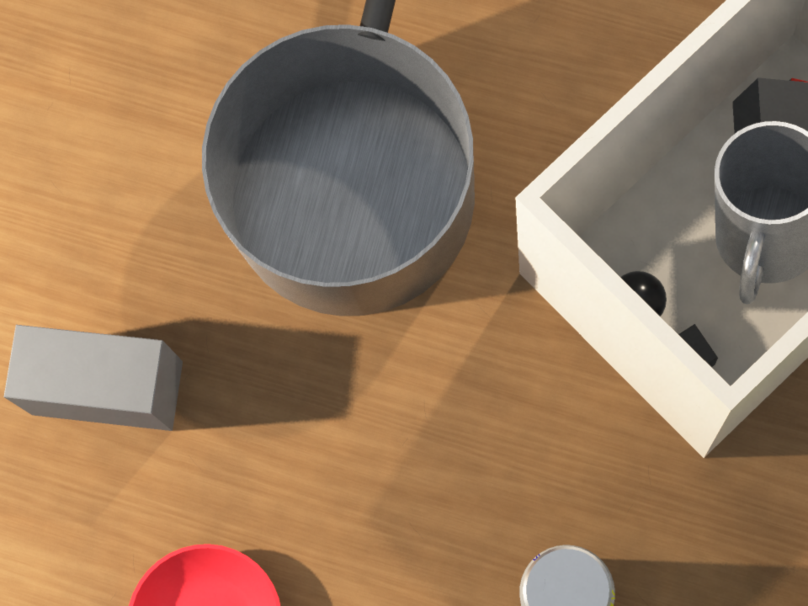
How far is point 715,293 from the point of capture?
150.7cm

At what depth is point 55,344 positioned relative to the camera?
4.758 feet

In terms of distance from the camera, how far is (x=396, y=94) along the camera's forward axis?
1558 millimetres

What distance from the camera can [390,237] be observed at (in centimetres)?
153.3

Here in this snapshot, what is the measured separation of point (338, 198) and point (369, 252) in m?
0.051

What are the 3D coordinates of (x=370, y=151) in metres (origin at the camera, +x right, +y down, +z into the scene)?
(-0.026, -0.120, 1.550)

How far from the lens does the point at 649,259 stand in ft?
4.973

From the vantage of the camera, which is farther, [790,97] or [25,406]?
[25,406]

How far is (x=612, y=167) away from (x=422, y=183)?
0.608 ft

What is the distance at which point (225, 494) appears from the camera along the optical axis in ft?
4.929

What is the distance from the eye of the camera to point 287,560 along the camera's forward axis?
58.58 inches

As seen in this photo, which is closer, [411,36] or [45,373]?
[45,373]

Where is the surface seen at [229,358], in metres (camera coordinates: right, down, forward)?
(-0.136, 0.044, 1.525)

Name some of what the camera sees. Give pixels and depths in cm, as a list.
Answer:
- block (93, 377): 144.3 cm
- mug (764, 191): 141.8 cm

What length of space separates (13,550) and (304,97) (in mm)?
421

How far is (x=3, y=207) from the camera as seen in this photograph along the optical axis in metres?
1.565

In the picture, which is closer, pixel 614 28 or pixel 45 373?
pixel 45 373

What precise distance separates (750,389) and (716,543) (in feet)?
0.766
